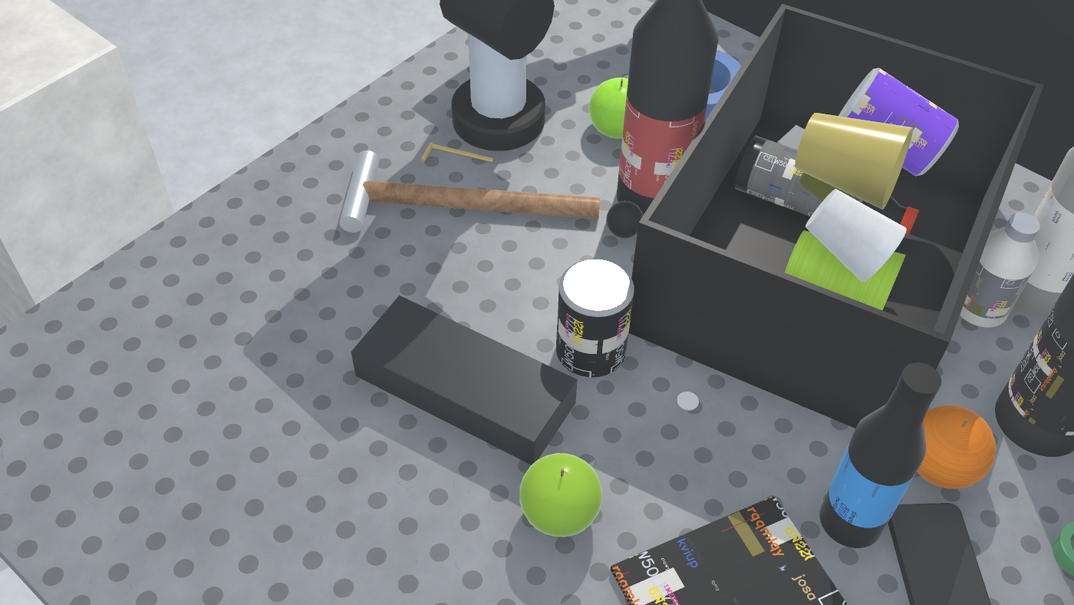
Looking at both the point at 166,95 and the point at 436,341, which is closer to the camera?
the point at 436,341

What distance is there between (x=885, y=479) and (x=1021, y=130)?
445mm

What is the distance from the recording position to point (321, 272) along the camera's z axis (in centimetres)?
121.8

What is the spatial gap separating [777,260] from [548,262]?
261mm

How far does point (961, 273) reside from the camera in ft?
3.570

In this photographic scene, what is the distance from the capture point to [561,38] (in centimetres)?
149.4

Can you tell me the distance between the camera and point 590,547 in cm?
101.0

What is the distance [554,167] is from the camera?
1.331m

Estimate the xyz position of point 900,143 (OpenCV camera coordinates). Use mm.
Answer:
(361, -158, 1082)

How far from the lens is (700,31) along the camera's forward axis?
3.578 ft

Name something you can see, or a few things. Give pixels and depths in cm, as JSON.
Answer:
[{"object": "cup", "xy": [855, 233], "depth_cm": 106.4}, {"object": "box", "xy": [466, 378], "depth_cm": 107.6}]

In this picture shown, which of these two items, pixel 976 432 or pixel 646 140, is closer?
pixel 976 432

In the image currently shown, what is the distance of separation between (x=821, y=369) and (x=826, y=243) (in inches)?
5.01

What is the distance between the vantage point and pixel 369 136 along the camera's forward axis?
1.361 metres

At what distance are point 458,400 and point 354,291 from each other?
218 mm

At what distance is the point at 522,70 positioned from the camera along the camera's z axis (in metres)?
1.299

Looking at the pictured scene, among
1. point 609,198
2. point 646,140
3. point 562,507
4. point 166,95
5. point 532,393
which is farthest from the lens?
point 166,95

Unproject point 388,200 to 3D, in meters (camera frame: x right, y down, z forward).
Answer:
(-0.174, -0.119, 1.273)
